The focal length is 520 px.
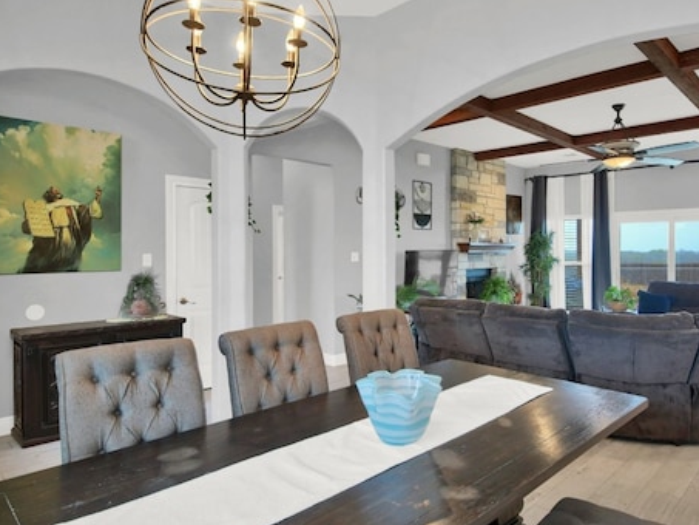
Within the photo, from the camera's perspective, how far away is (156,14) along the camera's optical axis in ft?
12.6

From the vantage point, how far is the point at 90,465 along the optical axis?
1.61 meters

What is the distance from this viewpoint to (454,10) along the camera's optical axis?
3.50 meters

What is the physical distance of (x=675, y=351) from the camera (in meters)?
3.17

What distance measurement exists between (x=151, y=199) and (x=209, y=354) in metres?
1.60

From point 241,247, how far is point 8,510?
9.40ft

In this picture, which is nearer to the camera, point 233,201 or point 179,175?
point 233,201

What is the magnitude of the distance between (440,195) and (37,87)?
4.91m

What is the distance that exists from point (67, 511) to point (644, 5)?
3.20 m

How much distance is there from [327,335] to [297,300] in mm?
699

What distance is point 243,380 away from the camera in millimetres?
2154

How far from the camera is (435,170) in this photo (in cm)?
732

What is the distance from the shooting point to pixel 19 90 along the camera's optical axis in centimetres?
411

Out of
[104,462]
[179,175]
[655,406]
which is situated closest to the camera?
[104,462]

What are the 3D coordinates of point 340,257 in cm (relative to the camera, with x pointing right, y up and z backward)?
(-10, 7, -638)

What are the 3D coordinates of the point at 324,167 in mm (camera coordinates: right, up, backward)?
(-296, 1208, -6595)

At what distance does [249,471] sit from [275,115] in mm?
3158

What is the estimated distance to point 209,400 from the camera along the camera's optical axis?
4666mm

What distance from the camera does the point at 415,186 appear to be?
7.00 metres

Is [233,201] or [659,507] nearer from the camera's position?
[659,507]

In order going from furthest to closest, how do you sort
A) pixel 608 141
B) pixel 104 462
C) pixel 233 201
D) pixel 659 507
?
pixel 608 141 → pixel 233 201 → pixel 659 507 → pixel 104 462

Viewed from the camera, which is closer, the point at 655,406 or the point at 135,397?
the point at 135,397

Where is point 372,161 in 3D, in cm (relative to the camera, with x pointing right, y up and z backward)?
(19, 81, -409)
